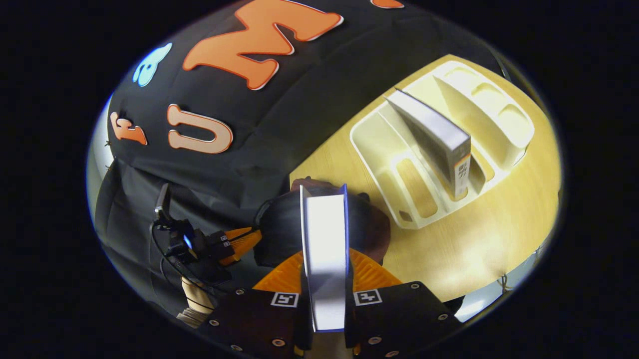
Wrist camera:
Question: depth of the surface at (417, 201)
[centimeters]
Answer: 35.5cm

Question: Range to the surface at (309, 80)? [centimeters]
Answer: 38.8cm

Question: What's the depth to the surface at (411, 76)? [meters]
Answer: 0.416m

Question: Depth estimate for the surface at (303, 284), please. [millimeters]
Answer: 84mm

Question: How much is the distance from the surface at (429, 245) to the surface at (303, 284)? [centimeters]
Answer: 37.9cm

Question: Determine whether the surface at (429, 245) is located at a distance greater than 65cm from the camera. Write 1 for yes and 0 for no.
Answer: 0

